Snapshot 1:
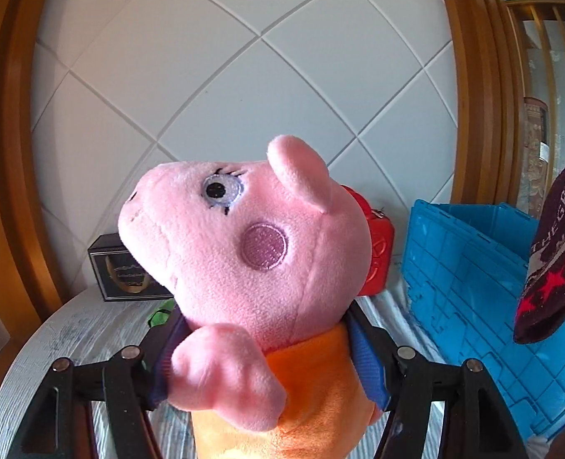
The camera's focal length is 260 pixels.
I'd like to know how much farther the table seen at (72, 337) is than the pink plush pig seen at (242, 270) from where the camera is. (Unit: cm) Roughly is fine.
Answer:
37
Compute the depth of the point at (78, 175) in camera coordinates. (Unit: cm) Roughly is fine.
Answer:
59
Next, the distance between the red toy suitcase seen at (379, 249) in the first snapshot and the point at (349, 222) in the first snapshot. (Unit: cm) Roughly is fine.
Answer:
59
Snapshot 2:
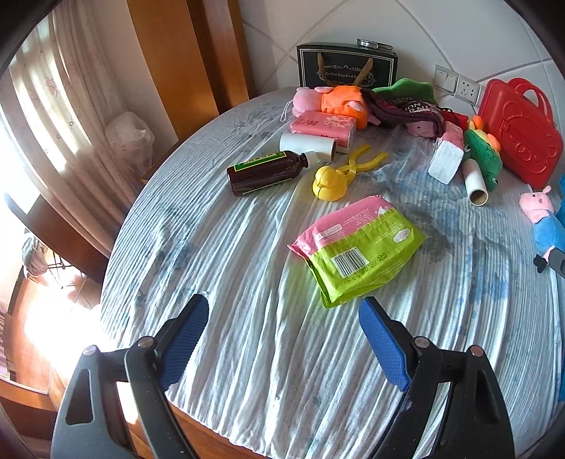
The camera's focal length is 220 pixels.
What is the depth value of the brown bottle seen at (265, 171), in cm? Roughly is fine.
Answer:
33
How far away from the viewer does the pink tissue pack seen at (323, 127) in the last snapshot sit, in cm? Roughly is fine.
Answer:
36
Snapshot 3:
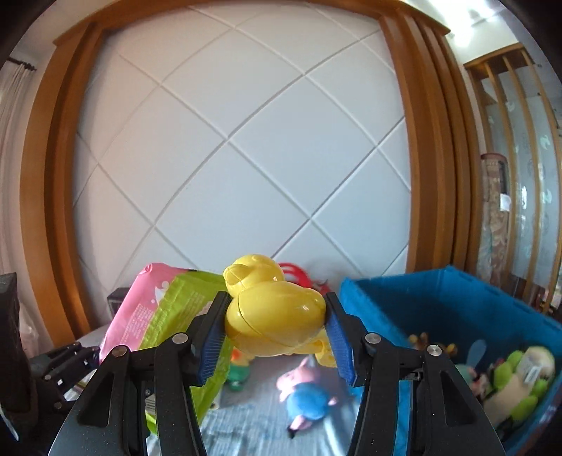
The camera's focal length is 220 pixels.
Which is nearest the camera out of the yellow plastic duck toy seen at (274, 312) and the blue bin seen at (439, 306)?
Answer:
yellow plastic duck toy
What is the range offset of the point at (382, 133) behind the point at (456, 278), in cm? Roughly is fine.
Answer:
27
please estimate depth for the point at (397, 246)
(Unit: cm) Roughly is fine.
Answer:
86
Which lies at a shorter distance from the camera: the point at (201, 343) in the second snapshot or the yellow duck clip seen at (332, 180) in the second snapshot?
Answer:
point at (201, 343) in the second snapshot
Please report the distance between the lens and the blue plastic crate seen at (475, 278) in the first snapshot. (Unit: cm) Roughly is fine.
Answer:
36
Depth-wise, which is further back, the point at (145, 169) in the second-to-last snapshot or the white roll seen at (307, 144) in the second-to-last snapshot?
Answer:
point at (145, 169) in the second-to-last snapshot
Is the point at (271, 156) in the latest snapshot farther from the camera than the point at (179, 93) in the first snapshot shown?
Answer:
Yep
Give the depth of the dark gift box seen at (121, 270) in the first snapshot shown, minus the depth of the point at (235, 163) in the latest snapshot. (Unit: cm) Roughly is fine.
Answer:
-12
